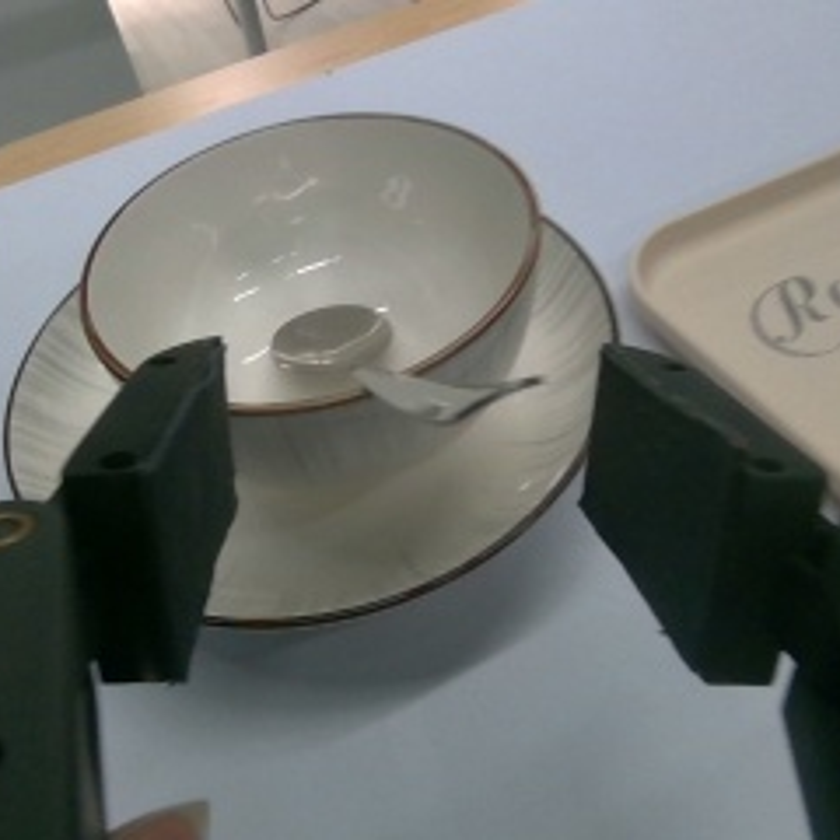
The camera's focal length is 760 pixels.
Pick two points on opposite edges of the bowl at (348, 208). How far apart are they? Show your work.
Actual size ≈ 10.8 cm
Edges: (82, 297), (526, 297)
Size in pixels = 526 - 82 = 444 px
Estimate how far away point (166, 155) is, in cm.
37.6
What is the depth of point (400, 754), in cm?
17.8
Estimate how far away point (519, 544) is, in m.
0.208
